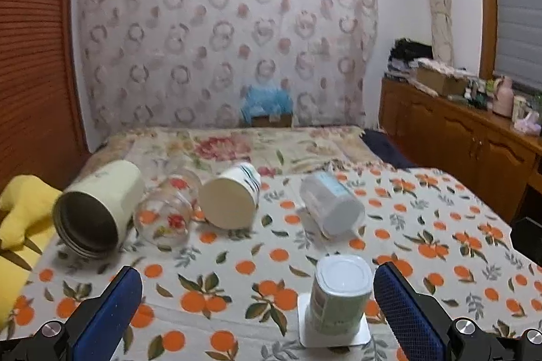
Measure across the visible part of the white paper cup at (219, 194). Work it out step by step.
Actual size ~ 7.4 cm
Edges: (198, 192), (258, 198)
Size in pixels = sqrt((258 - 198)**2 + (198 - 192)**2) = 60 px
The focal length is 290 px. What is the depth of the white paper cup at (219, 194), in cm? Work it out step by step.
Distance = focal length * actual size / size in pixels = 290 * 7.4 / 60 = 35.8 cm
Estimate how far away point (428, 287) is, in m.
0.258
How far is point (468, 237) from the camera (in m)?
0.324
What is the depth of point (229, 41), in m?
1.933
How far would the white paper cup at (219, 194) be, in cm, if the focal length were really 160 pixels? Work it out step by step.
Distance = focal length * actual size / size in pixels = 160 * 7.4 / 60 = 19.7 cm
